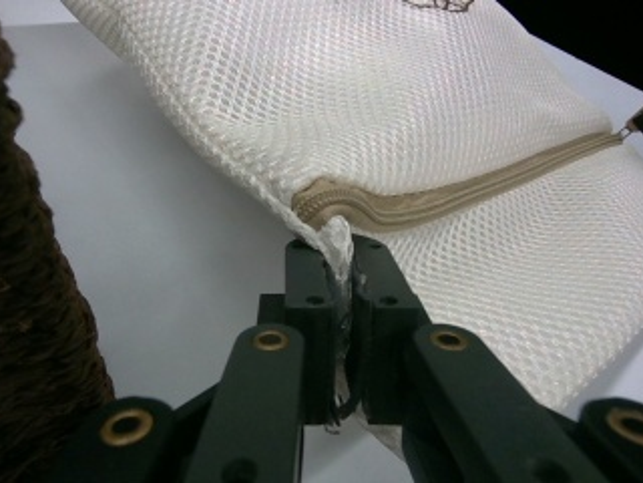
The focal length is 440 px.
How much further from the lens than the spot at (286, 399) is the spot at (234, 29) in millimetres? No need to be exact.
Answer:
About 103 millimeters further away.
What's the length of the vector from the spot at (89, 178) to the spot at (31, 451) in millimetres? No need to be exact.
Answer:
129 millimeters or so.
How far off is the spot at (286, 399) from the spot at (7, 256) in millimetres? No need to be exact.
Answer:
Estimated: 45 millimeters.
With the spot at (63, 323) as zero, what's the depth of the spot at (89, 178) in millimetres? No need to be exact.
Answer:
117 millimeters more distance.
From the camera's point of view, is the spot at (420, 139) more than 100 millimeters away?
Answer:
yep
